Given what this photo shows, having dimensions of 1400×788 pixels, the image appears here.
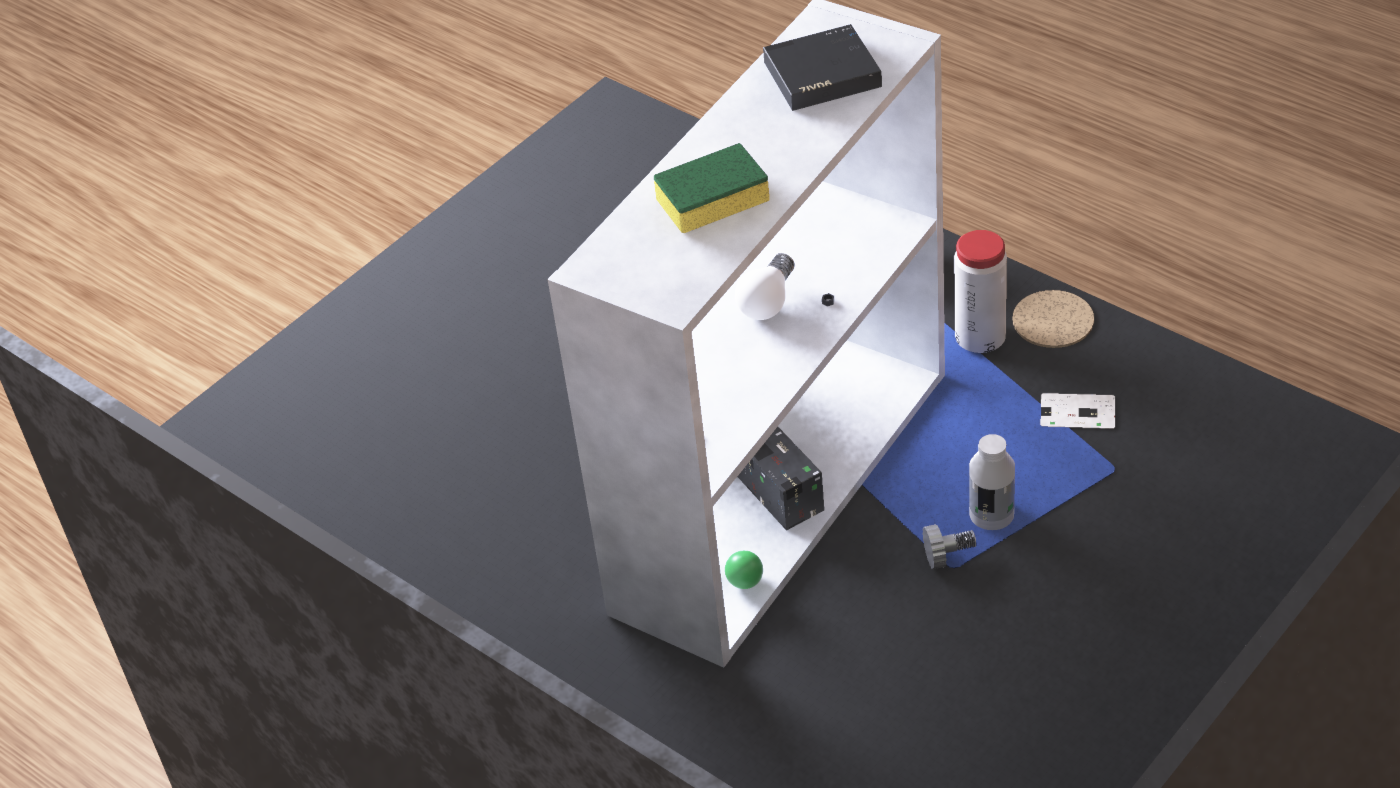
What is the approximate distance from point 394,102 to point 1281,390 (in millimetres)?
2072

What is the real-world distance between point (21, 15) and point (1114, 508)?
282.3cm

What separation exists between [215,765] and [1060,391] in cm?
117.7

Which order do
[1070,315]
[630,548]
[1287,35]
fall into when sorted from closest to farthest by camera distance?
[630,548] < [1070,315] < [1287,35]

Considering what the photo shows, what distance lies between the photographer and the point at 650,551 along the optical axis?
240.5 centimetres

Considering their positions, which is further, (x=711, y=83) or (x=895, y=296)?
(x=711, y=83)

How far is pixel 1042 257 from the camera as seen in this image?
381.4cm

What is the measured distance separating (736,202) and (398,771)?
0.759 meters

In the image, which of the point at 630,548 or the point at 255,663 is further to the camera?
the point at 255,663

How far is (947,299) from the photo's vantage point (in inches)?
112.50

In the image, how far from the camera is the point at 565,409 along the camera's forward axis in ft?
9.113

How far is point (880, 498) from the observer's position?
2631 millimetres

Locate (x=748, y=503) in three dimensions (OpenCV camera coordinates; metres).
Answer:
(0.055, 0.125, 2.623)

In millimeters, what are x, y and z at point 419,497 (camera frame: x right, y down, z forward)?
(-329, 121, 2695)

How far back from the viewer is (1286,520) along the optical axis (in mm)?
2559

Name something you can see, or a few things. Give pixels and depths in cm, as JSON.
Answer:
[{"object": "bulb", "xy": [764, 288], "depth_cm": 244.2}, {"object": "bottle", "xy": [992, 484], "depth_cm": 252.9}]

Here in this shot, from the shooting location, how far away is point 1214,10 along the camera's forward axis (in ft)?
13.943

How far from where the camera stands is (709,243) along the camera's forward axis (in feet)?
7.236
